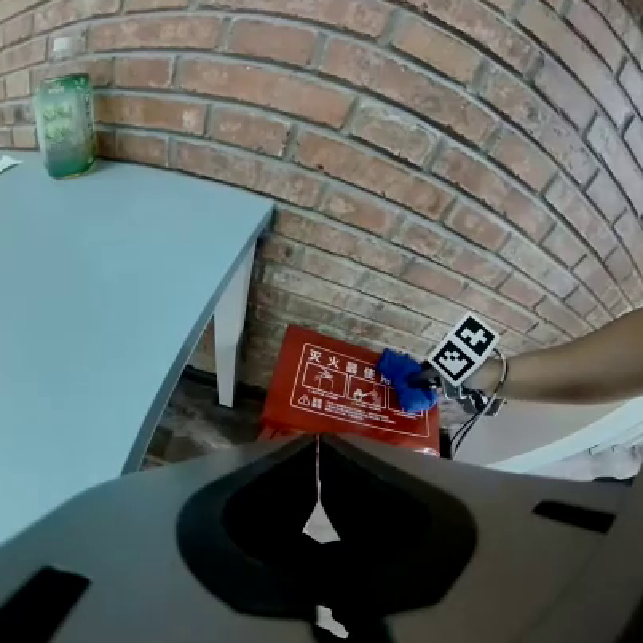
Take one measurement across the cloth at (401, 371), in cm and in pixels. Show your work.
Real span ≈ 14.3 cm
Edges: (387, 350), (425, 409)
Apparent span = sqrt((425 - 387)^2 + (409 - 350)^2) = 70 px
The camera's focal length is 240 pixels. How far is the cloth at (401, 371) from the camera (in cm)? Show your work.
Depth = focal length * real span / apparent span = 240 * 14.3 / 70 = 49.0 cm
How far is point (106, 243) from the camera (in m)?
0.191
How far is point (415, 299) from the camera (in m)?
0.462
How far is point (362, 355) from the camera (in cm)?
50.2
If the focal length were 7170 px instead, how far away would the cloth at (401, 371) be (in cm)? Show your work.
Depth = focal length * real span / apparent span = 7170 * 14.3 / 70 = 1464.7 cm
